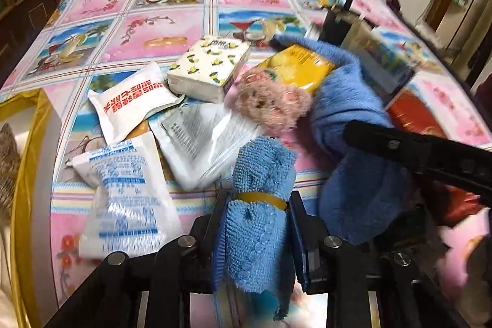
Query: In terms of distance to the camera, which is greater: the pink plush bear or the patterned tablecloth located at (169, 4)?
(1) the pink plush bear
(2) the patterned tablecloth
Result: 2
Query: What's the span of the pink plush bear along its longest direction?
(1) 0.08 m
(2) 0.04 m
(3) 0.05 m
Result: 3
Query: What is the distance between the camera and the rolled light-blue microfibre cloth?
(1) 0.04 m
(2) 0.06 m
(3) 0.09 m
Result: 3
